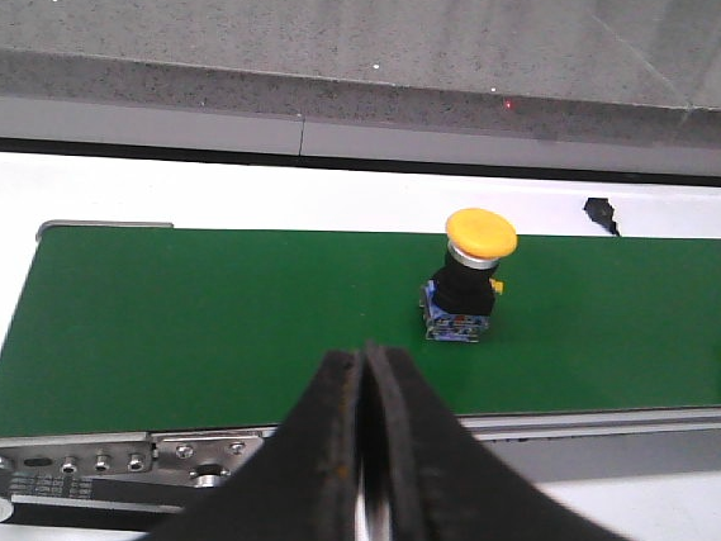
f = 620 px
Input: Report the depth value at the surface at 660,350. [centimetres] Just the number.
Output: 38.6
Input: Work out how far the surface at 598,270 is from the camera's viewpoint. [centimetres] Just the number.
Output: 43.6
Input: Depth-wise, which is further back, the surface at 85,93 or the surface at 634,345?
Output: surface at 85,93
